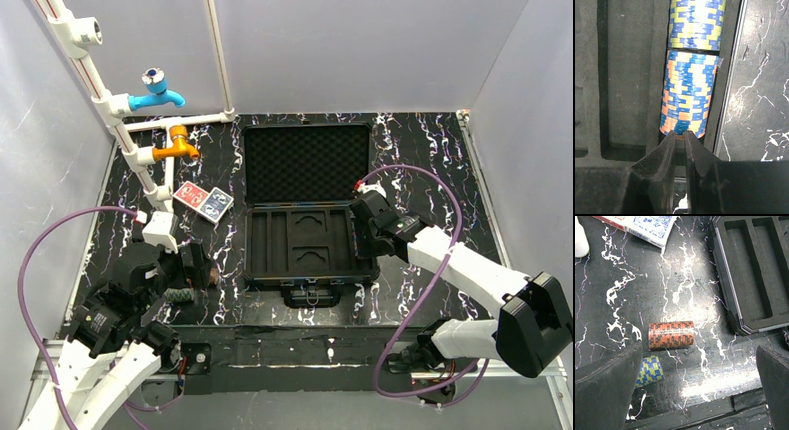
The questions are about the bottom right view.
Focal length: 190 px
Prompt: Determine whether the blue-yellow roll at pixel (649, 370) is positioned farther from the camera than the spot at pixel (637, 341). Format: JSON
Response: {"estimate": false}

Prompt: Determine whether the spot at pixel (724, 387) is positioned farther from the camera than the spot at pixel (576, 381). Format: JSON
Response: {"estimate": true}

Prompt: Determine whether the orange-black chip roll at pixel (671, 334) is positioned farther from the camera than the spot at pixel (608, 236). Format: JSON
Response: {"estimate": false}

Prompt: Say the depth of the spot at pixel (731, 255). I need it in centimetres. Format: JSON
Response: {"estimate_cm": 30.5}

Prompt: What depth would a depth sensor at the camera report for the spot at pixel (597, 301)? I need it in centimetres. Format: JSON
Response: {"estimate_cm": 32.7}

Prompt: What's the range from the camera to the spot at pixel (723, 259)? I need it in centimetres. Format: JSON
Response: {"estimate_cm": 30.4}

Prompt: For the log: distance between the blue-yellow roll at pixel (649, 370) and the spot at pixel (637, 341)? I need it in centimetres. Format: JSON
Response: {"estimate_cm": 6.4}

